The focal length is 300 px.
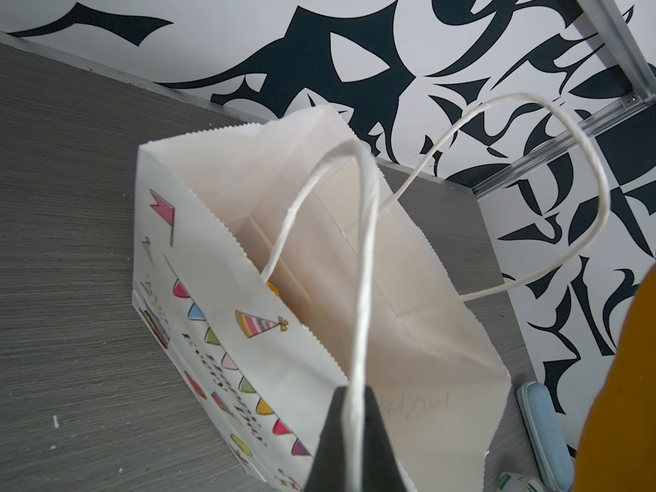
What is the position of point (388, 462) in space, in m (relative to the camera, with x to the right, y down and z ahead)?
(0.013, 0.044, 0.066)

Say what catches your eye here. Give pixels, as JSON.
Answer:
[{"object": "cord handle", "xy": [363, 258]}]

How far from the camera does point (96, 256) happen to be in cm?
33.4

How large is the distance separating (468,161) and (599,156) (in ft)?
0.936

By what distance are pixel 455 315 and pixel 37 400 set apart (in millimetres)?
359

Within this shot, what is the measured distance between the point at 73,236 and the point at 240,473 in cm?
29.3

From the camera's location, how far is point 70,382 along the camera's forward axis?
0.958 ft

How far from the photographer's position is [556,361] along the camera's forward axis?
2.317ft

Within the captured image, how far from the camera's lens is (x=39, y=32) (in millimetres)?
387

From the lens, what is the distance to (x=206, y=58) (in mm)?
434

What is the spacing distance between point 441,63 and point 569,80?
294mm

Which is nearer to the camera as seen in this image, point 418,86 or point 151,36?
point 151,36

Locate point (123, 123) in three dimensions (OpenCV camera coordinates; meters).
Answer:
(-0.261, -0.148, 0.399)

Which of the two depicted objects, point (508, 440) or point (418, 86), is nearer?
point (418, 86)

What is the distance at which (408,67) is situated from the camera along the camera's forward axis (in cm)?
48.5

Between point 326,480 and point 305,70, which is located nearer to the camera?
point 326,480

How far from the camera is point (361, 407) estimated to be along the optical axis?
0.082 meters

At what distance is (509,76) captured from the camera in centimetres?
52.6
